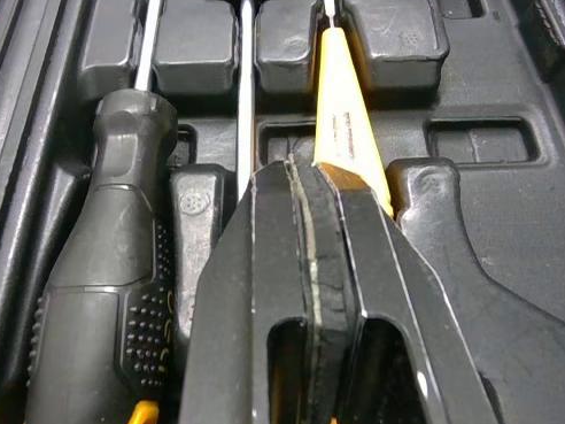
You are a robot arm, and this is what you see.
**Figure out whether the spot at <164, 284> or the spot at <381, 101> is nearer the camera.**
Comparing how far the spot at <381, 101> and the spot at <164, 284> are from the camera, the nearer is the spot at <164, 284>.

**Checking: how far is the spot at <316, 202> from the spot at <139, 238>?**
The distance from the spot at <316, 202> to the spot at <139, 238> is 38 mm.

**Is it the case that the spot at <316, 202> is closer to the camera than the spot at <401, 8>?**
Yes

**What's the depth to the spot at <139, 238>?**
The photo places the spot at <139, 238> at a depth of 88 mm.

